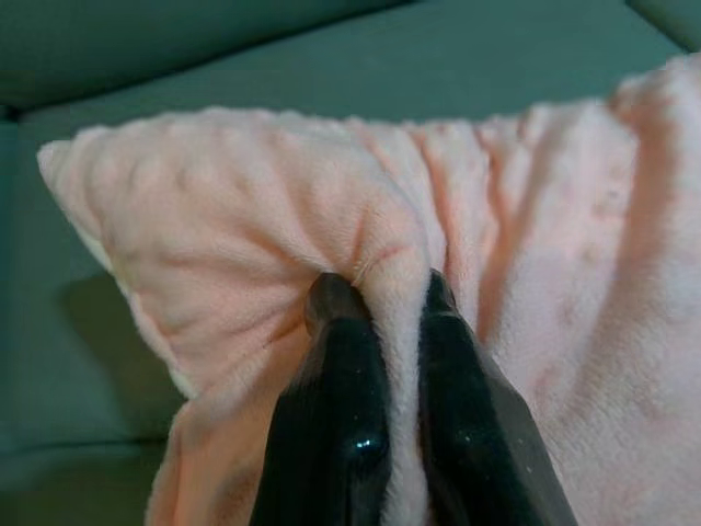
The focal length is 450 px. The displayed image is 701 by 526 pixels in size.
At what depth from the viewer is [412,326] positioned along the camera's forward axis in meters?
0.073

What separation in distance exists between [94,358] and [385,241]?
268mm

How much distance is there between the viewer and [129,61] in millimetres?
383

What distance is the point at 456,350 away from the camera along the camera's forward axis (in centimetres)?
6.8

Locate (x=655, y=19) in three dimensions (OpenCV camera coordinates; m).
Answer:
(0.267, -0.215, 0.393)

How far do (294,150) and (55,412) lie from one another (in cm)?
26.0

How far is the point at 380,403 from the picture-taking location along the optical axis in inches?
2.49

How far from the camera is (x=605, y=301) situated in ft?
0.328

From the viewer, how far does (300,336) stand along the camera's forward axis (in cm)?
11.0

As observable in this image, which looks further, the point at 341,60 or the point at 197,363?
the point at 341,60

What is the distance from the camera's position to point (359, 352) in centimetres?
6.9

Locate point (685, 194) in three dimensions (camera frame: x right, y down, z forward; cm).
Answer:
(8.3, -1.7, 11.1)

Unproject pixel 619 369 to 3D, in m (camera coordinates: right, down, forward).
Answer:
(0.052, 0.021, 0.087)

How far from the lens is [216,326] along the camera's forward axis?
0.121m

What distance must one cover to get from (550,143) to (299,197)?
81 millimetres

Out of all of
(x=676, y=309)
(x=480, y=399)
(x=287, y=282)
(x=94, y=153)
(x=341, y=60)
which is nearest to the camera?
(x=480, y=399)

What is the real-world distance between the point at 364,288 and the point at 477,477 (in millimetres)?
39

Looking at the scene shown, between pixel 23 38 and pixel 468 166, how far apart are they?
40.9 centimetres

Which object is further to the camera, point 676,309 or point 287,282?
point 287,282

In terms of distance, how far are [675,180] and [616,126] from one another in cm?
3.1

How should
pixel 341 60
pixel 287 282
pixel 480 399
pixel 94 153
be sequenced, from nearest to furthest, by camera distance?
1. pixel 480 399
2. pixel 287 282
3. pixel 94 153
4. pixel 341 60

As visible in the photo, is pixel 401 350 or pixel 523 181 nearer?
pixel 401 350

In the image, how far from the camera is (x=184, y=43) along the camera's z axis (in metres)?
0.383
